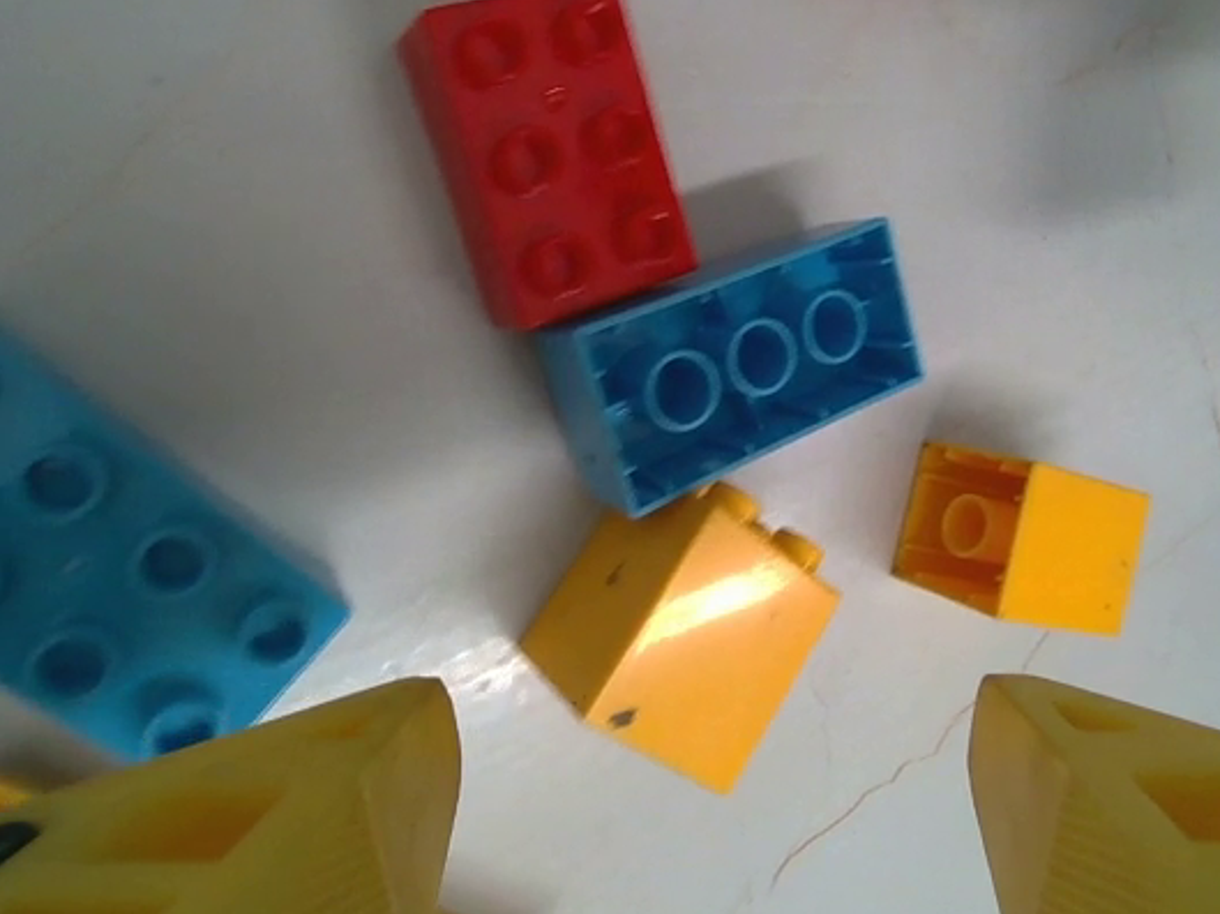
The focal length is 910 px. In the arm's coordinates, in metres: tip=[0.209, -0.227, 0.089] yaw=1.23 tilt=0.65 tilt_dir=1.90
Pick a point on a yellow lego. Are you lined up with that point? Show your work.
Yellow lego: at (681, 631)
Going straight down, the gripper lands at: (496, 567)
Gap right in the picture ≈ 0.019 m
Gap up in the picture ≈ -0.006 m
Picture right, in the arm's axes = (cos(yaw), sin(yaw)) = (cos(1.23), sin(1.23)) = (0.334, 0.942)
Picture up, in the arm's axes = (-sin(yaw), cos(yaw)) = (-0.942, 0.334)
Move = gap right × picture right + gap up × picture up = 0.019 × (0.334, 0.942) + (-0.006) × (-0.942, 0.334) = (0.012, 0.016) m
Goal = tip + move = (0.209, -0.227) + (0.012, 0.016) = (0.221, -0.211) m
Distance to move = √(0.012² + 0.016²) = 0.02000 m
Lined up (within 0.02 m)? 0.02000 ≥ 0.02, so no
